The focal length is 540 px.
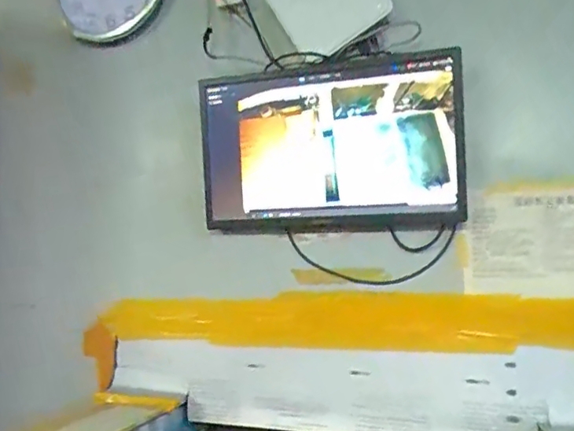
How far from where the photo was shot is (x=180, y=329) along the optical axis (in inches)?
46.08

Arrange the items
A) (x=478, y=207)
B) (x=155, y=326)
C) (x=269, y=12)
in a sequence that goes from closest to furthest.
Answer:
(x=478, y=207) → (x=269, y=12) → (x=155, y=326)

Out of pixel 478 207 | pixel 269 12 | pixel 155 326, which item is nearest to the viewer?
pixel 478 207

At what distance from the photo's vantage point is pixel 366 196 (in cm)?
100.6

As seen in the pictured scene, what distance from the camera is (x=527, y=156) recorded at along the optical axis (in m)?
0.951

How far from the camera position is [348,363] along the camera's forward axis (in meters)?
1.046

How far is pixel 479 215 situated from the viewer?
37.25 inches

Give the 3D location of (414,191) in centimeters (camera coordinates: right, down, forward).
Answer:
(23.1, -4.3, 97.9)

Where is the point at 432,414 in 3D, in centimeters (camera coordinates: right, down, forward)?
(26.2, 35.9, 97.9)

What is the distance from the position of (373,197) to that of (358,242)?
92 mm

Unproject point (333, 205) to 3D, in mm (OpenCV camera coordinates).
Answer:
(89, -19, 1025)

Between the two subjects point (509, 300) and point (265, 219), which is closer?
point (509, 300)

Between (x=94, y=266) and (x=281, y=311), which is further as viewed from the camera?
(x=94, y=266)

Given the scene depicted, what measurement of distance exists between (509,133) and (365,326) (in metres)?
0.443

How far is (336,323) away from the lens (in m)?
1.061

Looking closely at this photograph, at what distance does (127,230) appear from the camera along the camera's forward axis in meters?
1.192

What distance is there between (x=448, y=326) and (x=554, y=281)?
19.5cm

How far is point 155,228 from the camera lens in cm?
117.1

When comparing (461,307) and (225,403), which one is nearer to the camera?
(461,307)

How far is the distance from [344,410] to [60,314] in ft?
2.309

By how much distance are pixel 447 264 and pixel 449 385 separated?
217 mm

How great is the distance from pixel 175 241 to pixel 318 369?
1.337 ft

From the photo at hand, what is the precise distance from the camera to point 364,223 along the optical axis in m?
1.020
